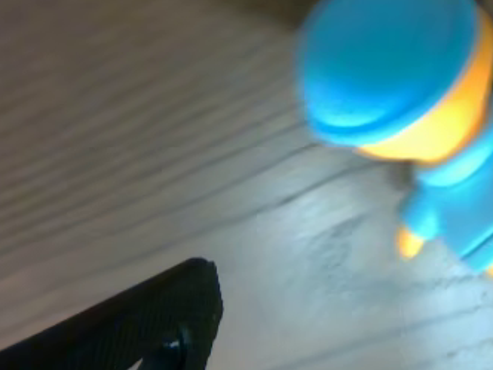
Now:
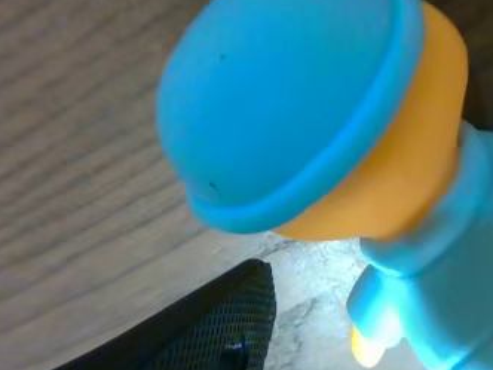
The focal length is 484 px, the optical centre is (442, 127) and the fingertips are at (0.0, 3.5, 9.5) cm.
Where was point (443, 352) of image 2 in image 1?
[466, 240]
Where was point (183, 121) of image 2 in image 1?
[319, 75]
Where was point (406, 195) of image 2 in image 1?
[453, 132]
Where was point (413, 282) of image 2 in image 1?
[456, 189]
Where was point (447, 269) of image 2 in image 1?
[480, 180]
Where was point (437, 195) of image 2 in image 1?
[471, 133]
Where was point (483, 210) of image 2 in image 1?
out of view
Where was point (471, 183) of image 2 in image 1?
out of view
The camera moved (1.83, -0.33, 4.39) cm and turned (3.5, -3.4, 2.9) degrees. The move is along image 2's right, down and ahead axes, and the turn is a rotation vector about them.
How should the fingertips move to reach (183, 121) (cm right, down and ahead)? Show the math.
Same point in image 1: (319, 75)
Lens distortion: small
Without the rotation = (319, 75) rotated by (-3.5, 3.4, -2.9) degrees = (348, 111)
Parallax in x = 348 - 183 = 165 px
Pixels from centre = 348 - 442 = -94 px
Depth = (focal length * move right - pixels from centre * move ahead) / parallax = (484 * 1.83 - (-94) * 4.39) / 165 = (885.72 - (-412.66)) / 165 = 1298.38 / 165 = 7.9 cm
Right of the camera = (x - centre x) * depth / focal length = (183 - 442) * 7.9 / 484 = -4.2 cm
Down from the camera = (y - centre y) * depth / focal length = (121 - 127) * 7.9 / 484 = -0.1 cm
From the fingertips = (right, down, depth) - fingertips = (-4.2, -0.1, 7.9) - (0.0, 3.5, 9.5) = (-4.2, -3.6, -1.6) cm
Is that point where the fingertips would close? no
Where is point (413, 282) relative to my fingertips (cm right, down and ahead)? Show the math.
Same point in image 1: (456, 189)
Lens distortion: small
Without the rotation = (456, 189) rotated by (-3.5, 3.4, -2.9) degrees = (489, 218)
Parallax in x = 489 - 413 = 76 px
Pixels from centre = 489 - 442 = 47 px
Depth = (focal length * move right - pixels from centre * move ahead) / parallax = (484 * 1.83 - 47 * 4.39) / 76 = (885.72 - 206.33) / 76 = 679.39 / 76 = 8.9 cm
Right of the camera = (x - centre x) * depth / focal length = (413 - 442) * 8.9 / 484 = -0.5 cm
Down from the camera = (y - centre y) * depth / focal length = (282 - 127) * 8.9 / 484 = 2.9 cm
From the fingertips = (right, down, depth) - fingertips = (-0.5, 2.9, 8.9) - (0.0, 3.5, 9.5) = (-0.5, -0.6, -0.6) cm
Is that point where the fingertips would close? yes
